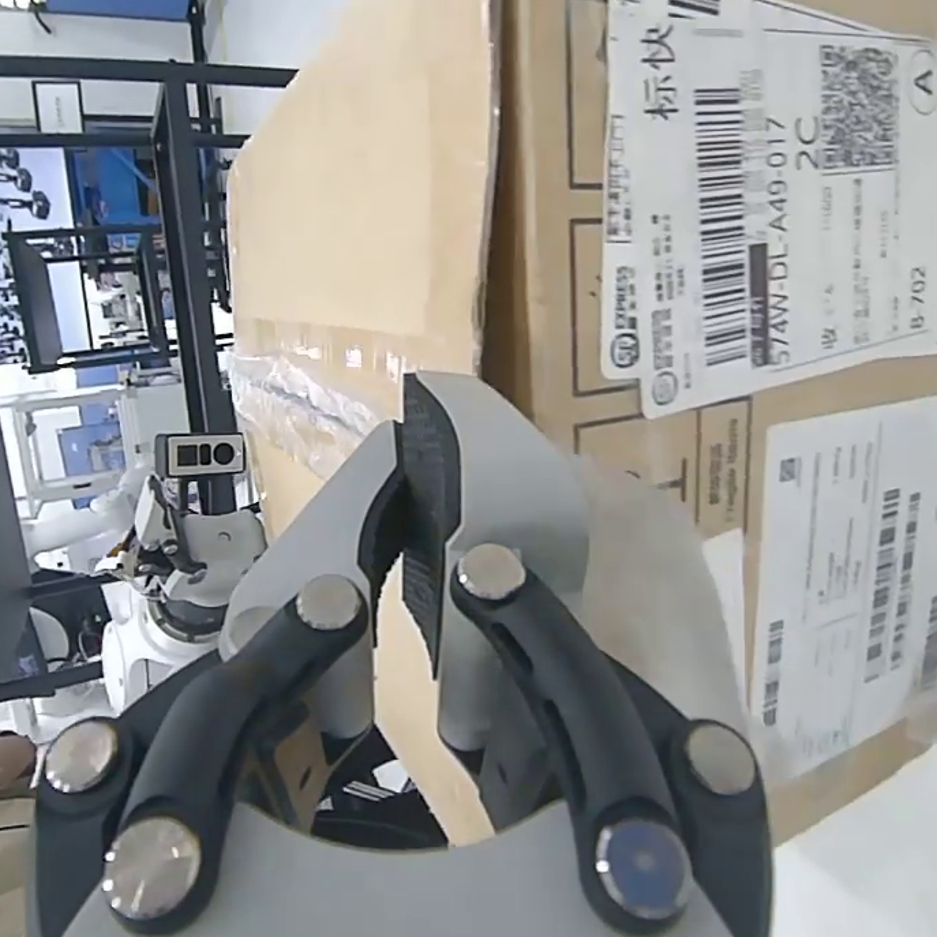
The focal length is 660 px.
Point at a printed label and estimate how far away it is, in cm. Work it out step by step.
Pixel: (798, 165)
Endpoints: (790, 380), (800, 7)
Span in pixels = sqrt((800 - 790)**2 + (380 - 7)**2) = 373 px
Real span ~ 7.7 cm
Depth = focal length * real span / span in pixels = 660 * 7.7 / 373 = 13.6 cm
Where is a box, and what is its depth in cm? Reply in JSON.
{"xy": [434, 195], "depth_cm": 13.4}
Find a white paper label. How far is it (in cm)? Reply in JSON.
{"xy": [870, 495], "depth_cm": 16.4}
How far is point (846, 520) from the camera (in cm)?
16.1
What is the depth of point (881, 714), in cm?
18.7
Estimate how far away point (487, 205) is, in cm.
11.6
